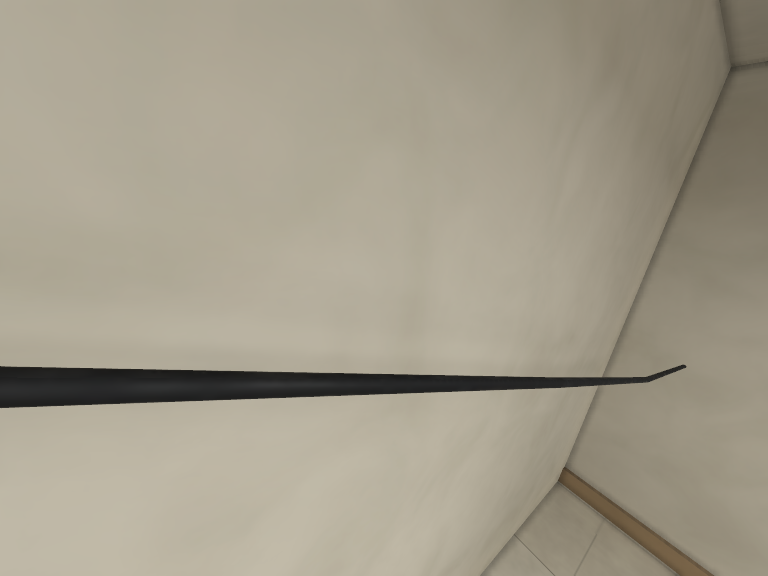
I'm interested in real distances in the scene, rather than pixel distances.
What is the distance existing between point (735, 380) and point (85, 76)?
2322 mm

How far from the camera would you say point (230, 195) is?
273 mm

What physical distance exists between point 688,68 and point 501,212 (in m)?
1.050

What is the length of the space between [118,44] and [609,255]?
4.476ft

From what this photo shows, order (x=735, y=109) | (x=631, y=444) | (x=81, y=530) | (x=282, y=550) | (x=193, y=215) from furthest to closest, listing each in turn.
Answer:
1. (x=631, y=444)
2. (x=735, y=109)
3. (x=282, y=550)
4. (x=81, y=530)
5. (x=193, y=215)

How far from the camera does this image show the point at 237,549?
1.384 ft

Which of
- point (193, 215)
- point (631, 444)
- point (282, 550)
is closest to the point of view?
point (193, 215)

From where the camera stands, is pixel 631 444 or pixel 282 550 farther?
pixel 631 444

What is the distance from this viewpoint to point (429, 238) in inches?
18.03

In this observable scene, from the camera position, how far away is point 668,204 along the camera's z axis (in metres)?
1.402

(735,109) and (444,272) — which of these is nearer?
(444,272)

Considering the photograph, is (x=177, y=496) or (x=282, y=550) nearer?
(x=177, y=496)

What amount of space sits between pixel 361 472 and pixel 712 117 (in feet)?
6.967

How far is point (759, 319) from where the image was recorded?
1.300m

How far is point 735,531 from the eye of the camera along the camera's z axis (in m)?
1.433

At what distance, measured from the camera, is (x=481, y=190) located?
49.8 cm

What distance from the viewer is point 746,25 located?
1013mm

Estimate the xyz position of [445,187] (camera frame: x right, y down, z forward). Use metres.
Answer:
(0.096, -0.157, 0.443)

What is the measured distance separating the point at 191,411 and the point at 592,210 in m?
1.042

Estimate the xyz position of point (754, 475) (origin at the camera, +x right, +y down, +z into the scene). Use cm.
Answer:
(177.7, 89.9, 136.4)

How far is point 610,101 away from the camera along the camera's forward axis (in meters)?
0.685

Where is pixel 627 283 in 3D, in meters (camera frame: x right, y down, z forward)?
(1.208, -0.022, 1.410)

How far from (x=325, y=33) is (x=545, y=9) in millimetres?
407
